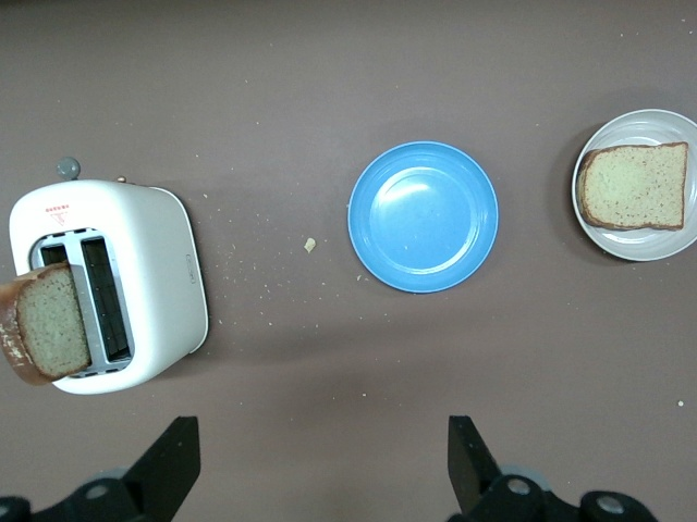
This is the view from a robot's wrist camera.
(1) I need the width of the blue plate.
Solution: 0.197 metres
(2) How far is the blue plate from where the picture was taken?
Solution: 0.570 metres
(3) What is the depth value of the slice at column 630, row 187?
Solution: 0.555 metres
